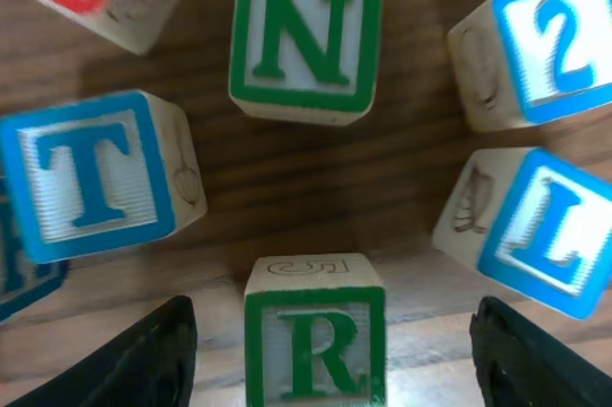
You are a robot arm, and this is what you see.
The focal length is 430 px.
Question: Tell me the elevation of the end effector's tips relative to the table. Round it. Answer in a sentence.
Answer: I'd estimate 1 in.

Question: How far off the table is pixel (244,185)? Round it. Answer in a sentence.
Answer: It's 0 in up.

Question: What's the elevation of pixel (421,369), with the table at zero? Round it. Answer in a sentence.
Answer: Its height is 0 in.

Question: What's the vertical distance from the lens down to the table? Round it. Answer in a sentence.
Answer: It's 5 in up.

